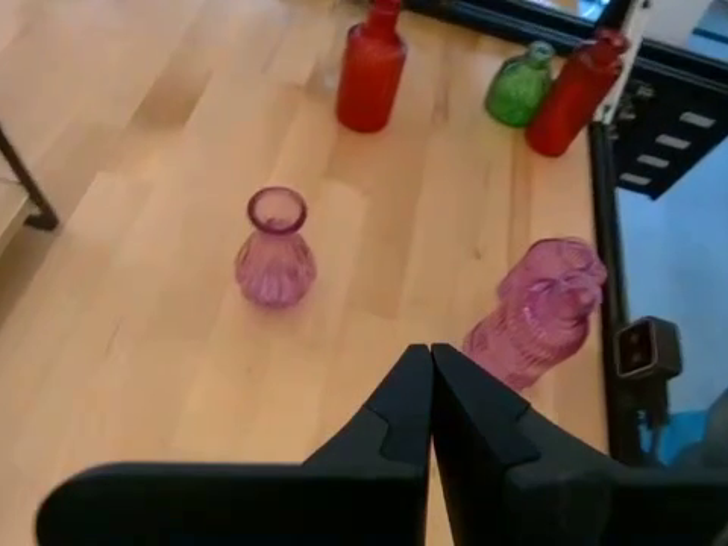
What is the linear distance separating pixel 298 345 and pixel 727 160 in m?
2.390

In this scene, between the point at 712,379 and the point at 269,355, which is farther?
the point at 712,379

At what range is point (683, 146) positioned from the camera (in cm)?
71.8

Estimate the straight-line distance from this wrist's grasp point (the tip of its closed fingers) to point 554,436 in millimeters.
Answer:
46

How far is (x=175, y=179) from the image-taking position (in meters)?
0.445

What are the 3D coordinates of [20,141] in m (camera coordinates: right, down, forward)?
(-0.299, -0.114, 0.435)

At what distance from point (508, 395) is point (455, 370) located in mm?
13

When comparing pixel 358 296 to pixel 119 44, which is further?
pixel 119 44

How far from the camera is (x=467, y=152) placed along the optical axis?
534 millimetres

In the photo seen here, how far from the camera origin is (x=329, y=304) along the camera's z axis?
41.2 centimetres

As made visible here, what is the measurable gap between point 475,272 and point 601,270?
12.0cm

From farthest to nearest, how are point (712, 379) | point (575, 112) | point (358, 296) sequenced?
point (712, 379)
point (575, 112)
point (358, 296)

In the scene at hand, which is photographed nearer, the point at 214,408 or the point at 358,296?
the point at 214,408

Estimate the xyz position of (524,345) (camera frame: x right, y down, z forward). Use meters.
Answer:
(0.112, 0.050, 0.338)

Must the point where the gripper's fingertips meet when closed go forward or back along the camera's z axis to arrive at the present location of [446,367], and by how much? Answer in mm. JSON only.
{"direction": "back", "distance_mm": 19}

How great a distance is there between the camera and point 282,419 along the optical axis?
35.8cm

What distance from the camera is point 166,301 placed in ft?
1.271

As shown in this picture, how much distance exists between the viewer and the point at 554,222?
1.660 feet

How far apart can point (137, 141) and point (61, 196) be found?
84 millimetres

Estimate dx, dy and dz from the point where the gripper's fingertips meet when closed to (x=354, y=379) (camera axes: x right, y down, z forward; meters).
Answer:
(-0.021, 0.063, 0.274)

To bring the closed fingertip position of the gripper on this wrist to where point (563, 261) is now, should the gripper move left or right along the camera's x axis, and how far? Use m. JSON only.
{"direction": "right", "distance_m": 0.142}

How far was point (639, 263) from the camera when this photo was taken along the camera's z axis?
1.650 m

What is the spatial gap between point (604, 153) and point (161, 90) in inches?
19.42

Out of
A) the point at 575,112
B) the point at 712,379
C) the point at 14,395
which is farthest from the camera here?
the point at 712,379

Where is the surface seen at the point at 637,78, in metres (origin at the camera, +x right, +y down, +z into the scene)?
(0.377, -0.268, 0.660)

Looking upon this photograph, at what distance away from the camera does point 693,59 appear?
0.663m

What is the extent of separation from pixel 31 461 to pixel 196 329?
5.15 inches
